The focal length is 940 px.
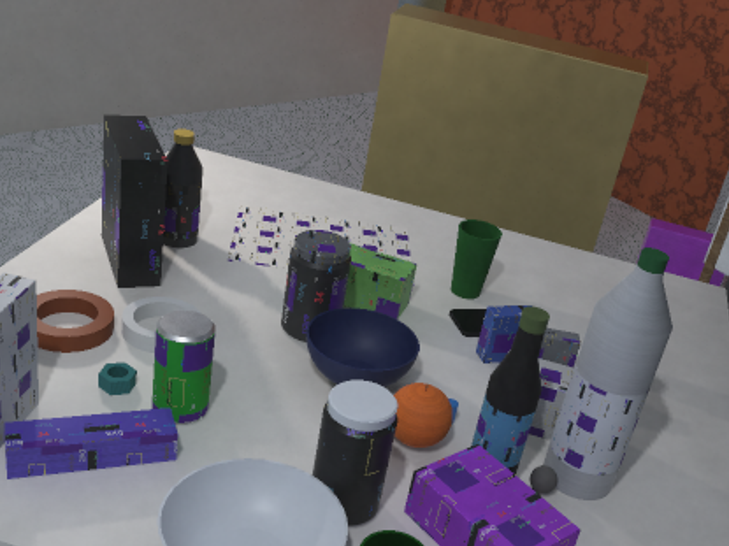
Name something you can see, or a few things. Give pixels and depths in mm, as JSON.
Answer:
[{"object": "bottle", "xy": [513, 394], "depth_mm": 1025}, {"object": "box", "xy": [378, 281], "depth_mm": 1380}, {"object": "bowl", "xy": [360, 346], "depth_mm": 1300}]

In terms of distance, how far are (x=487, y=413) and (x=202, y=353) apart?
0.329 metres

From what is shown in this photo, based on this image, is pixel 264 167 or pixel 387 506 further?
pixel 264 167

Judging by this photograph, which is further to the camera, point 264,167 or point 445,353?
point 264,167

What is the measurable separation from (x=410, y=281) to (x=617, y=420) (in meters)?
0.448

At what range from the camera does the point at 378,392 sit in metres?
0.984

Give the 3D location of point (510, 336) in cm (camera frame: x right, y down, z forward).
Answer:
(20.6, 9.0, 132.6)

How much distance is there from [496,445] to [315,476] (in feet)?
0.692

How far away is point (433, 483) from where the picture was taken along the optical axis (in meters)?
0.997

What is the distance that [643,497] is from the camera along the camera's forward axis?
1126 mm

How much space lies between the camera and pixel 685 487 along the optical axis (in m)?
1.157

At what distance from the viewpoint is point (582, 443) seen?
1.072 metres

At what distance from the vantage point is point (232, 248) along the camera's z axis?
4.990 ft

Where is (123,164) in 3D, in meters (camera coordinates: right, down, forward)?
(-0.318, -0.144, 1.272)

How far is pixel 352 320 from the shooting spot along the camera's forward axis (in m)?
1.301

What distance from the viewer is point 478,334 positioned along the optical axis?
1395 millimetres

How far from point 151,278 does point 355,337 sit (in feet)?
1.023
